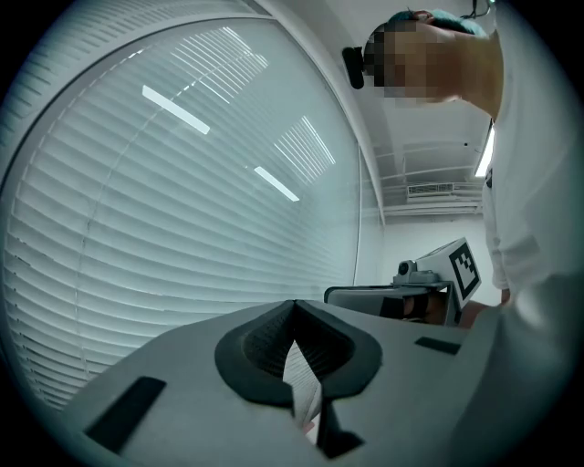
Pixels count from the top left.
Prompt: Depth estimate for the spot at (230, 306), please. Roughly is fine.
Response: Depth: 0.22 m.

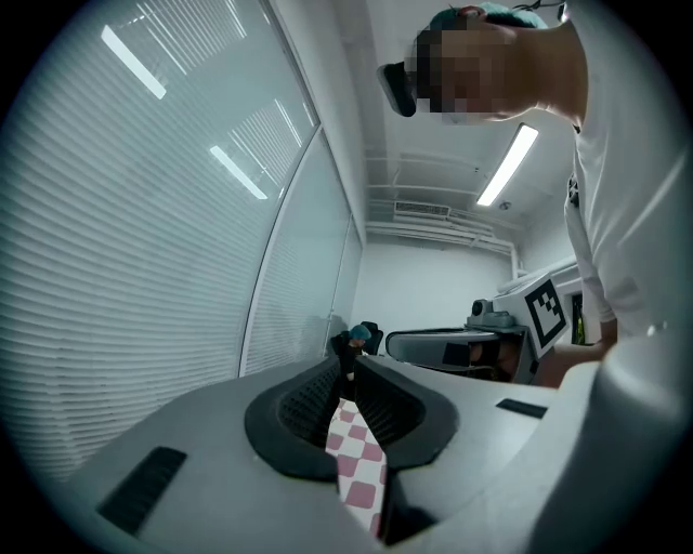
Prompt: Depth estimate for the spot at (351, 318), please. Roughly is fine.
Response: Depth: 2.74 m.

